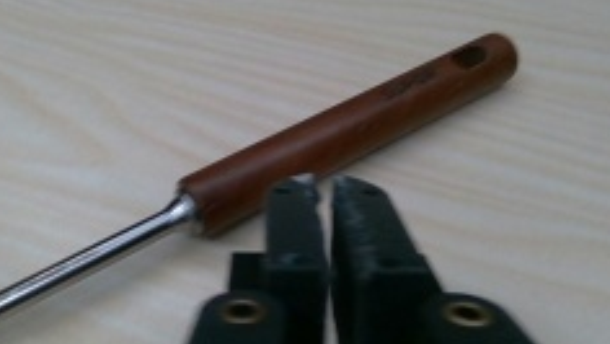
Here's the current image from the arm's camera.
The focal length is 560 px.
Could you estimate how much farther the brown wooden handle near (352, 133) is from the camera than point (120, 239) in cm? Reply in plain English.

About 2.7cm.

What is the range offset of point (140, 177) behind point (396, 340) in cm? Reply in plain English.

by 9.9cm

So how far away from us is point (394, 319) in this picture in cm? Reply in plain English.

The camera is 7.3cm from point (394, 319).

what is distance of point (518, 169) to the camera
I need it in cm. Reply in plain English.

18.1cm.

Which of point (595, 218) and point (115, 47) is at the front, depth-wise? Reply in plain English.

Point (595, 218), I think.

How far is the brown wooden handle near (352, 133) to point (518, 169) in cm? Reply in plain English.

I'd say 5.5cm.

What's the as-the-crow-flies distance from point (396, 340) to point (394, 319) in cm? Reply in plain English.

It comes to 0.3cm.

